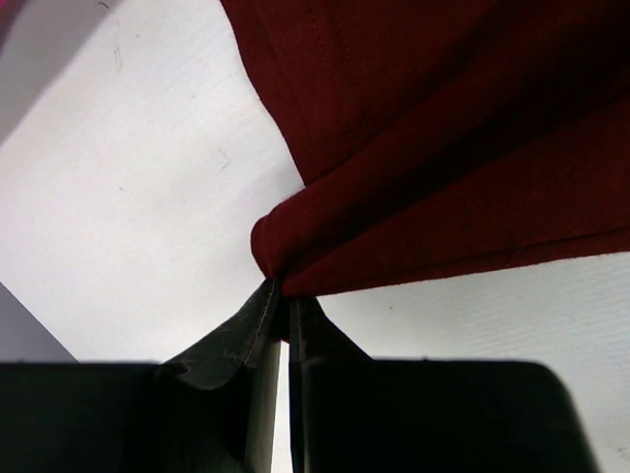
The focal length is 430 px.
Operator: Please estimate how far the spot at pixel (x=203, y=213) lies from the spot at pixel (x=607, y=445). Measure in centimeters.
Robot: 19.2 cm
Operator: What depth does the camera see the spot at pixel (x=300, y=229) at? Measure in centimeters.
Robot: 14.9 cm
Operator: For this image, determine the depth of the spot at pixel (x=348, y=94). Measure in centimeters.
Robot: 13.1 cm
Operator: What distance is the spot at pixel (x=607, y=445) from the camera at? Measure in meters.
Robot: 0.175 m
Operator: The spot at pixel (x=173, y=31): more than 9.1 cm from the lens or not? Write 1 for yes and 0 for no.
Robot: 1
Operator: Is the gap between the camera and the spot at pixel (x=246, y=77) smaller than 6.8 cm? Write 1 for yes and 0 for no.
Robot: 0
